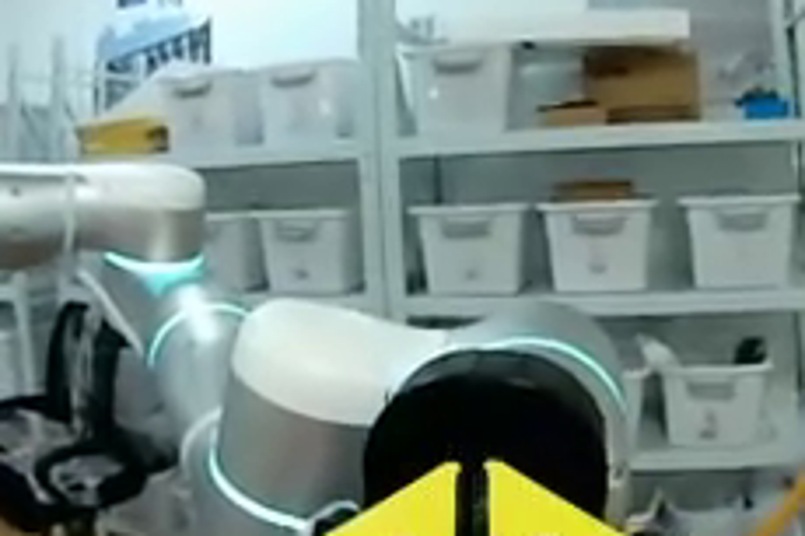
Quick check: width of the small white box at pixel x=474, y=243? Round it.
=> Approximately 10 inches.
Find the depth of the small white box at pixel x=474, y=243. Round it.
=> 74 inches, roughly.
